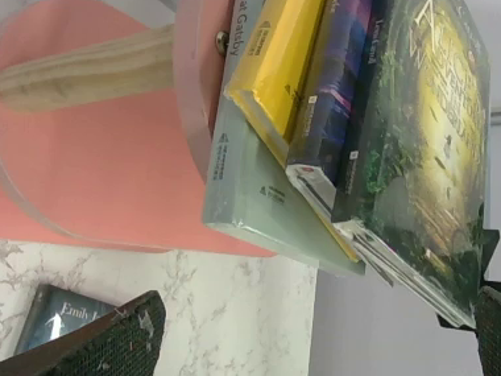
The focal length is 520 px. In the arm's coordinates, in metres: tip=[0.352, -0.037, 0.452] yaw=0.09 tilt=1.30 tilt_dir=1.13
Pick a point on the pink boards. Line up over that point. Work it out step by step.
Pink boards: pixel (91, 157)
Going straight down, the gripper lands: left of the picture
Error right in the picture ≈ 0.111 m
Error up in the picture ≈ 0.090 m
Picture right, in the arm's axes = (cos(yaw), sin(yaw)) = (cos(0.09), sin(0.09)) = (0.996, 0.090)
Picture up, in the arm's axes = (-sin(yaw), cos(yaw)) = (-0.090, 0.996)
Move = error right · picture right + error up · picture up = 0.111 · (0.996, 0.090) + 0.090 · (-0.090, 0.996) = (0.102, 0.100) m
Target = tip + move = (0.352, -0.037) + (0.102, 0.100) = (0.454, 0.063) m
Distance to move = √(0.102² + 0.100²) = 0.143 m
Lined up before moving (within 0.02 m)? 0.143 ≥ 0.02, so no
